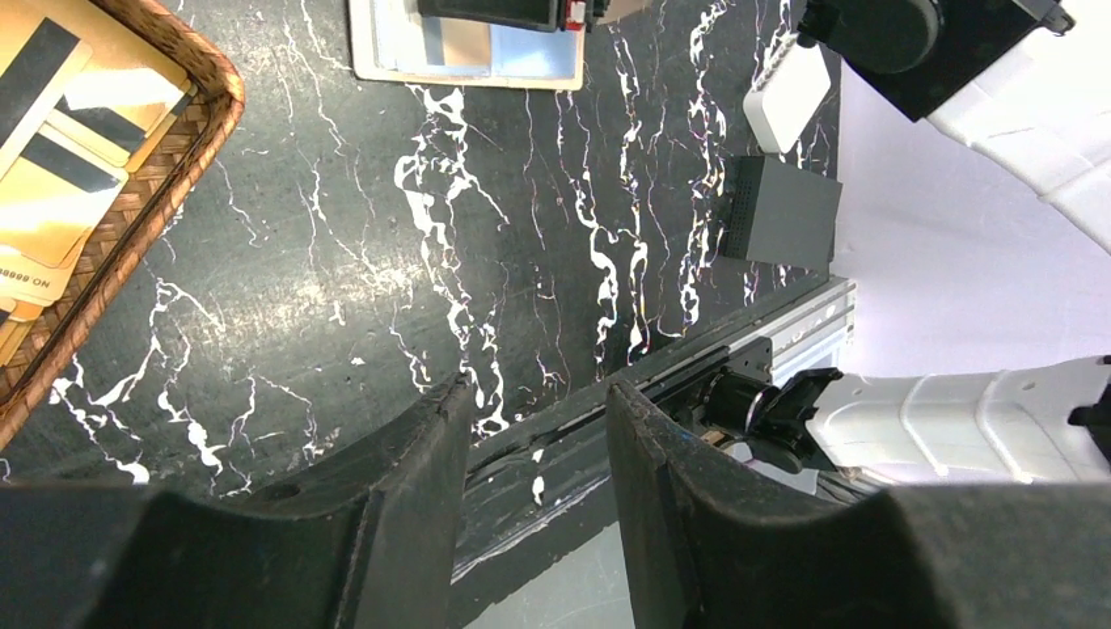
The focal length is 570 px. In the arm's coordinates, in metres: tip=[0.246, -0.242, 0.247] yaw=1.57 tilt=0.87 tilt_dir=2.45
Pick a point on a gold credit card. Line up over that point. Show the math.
Gold credit card: pixel (43, 53)
Spot straight below the gripper: (296, 271)
Gap right in the picture ≈ -0.095 m
Gap up in the picture ≈ 0.105 m
Picture right, in the arm's axes = (cos(yaw), sin(yaw)) = (cos(1.57), sin(1.57)) = (0.001, 1.000)
Picture up, in the arm's axes = (-sin(yaw), cos(yaw)) = (-1.000, 0.001)
Move = gap right * picture right + gap up * picture up = -0.095 * (0.001, 1.000) + 0.105 * (-1.000, 0.001) = (-0.105, -0.095) m
Goal = tip + move = (0.246, -0.242) + (-0.105, -0.095) = (0.141, -0.337) m
Distance to move = sqrt((-0.105)^2 + (-0.095)^2) = 0.142 m
Already lined up (within 0.02 m)? 0.142 >= 0.02, so no
